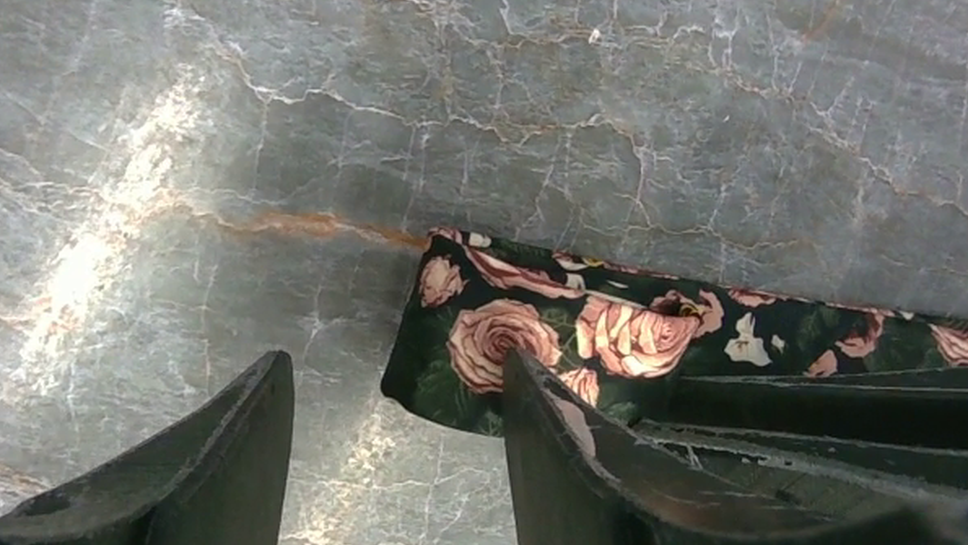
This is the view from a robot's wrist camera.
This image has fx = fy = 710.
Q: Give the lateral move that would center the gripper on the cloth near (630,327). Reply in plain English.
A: Best guess: 2.0in to the right.
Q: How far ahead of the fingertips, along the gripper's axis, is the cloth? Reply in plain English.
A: Looks like 0.3in.
